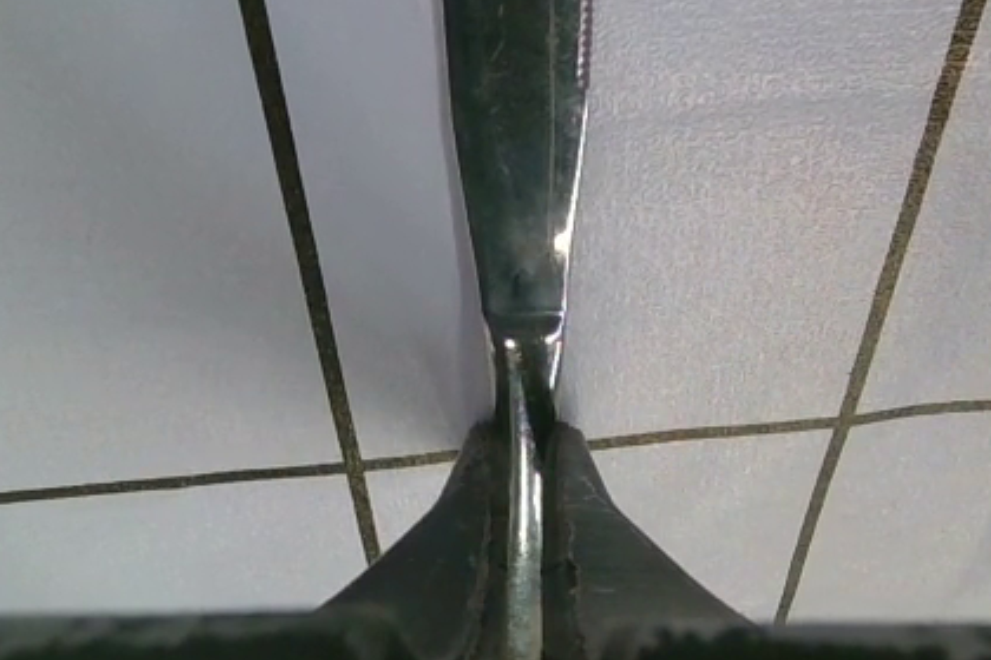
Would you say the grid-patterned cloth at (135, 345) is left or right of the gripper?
Should be left.
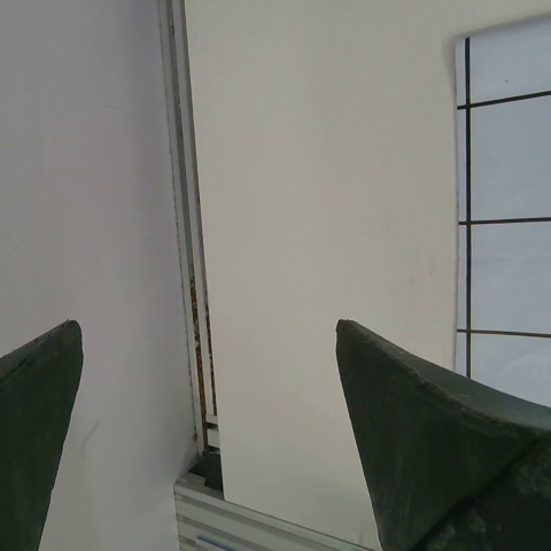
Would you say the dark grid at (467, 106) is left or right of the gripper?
Should be right.
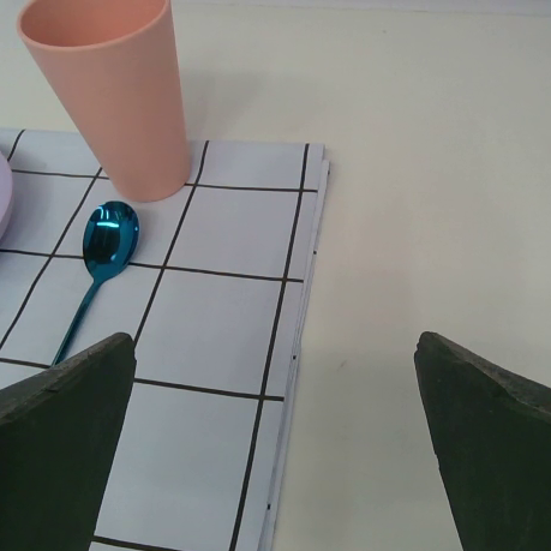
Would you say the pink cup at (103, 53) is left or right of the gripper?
Should be left.
